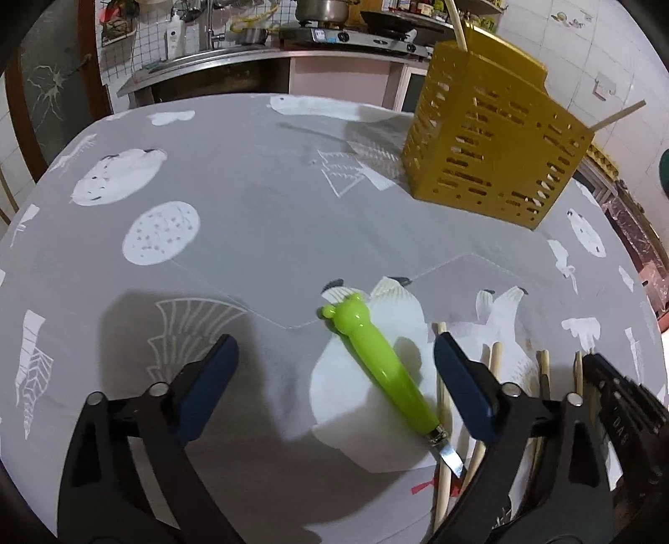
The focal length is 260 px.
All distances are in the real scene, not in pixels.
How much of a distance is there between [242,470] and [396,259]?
0.475ft

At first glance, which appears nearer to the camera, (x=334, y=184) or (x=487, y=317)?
(x=487, y=317)

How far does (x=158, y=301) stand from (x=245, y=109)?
25.8 cm

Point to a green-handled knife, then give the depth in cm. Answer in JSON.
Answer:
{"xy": [383, 370], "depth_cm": 11.2}

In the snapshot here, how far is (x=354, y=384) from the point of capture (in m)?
0.112

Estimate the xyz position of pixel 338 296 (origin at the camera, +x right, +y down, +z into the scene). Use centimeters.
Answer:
(0.2, 1.6, 14.0)

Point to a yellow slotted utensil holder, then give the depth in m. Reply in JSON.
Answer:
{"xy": [489, 154], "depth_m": 0.159}

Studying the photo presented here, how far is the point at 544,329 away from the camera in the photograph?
14.1 cm

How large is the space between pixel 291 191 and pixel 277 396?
0.454ft

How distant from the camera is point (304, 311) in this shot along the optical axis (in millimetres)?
131

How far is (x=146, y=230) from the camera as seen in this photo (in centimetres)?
14.6

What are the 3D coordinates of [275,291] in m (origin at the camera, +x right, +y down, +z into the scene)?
(-0.032, 0.013, 0.136)

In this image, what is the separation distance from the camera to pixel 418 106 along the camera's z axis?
19.5 cm

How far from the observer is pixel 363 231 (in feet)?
0.557

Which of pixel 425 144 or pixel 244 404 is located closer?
pixel 244 404

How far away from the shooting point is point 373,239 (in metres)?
0.167

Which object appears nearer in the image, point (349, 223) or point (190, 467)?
point (190, 467)

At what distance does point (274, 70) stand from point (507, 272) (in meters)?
1.025

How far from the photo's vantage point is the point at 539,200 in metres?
0.183

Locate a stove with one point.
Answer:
(346,35)
